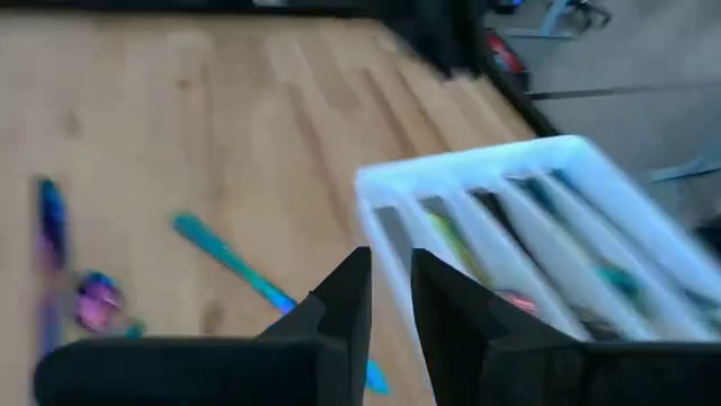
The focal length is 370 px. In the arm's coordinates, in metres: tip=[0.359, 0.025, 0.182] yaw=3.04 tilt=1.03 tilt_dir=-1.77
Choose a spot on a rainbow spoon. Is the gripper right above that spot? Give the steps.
Rainbow spoon: at (188, 226)
Where the gripper would land: (328, 391)
Error right in the image ≈ -0.129 m
Error up in the image ≈ 0.124 m
Image right, in the arm's axes = (cos(yaw), sin(yaw)) = (cos(3.04), sin(3.04)) = (-0.995, 0.101)
Image up, in the arm's axes = (-sin(yaw), cos(yaw)) = (-0.101, -0.995)
Move = error right · image right + error up · image up = -0.129 · (-0.995, 0.101) + 0.124 · (-0.101, -0.995) = (0.116, -0.136) m
New position = tip + move = (0.359, 0.025) + (0.116, -0.136) = (0.475, -0.111) m
Distance to move = √(0.116² + (-0.136)²) = 0.179 m
Lined up (within 0.02 m)? 0.179 ≥ 0.02, so no
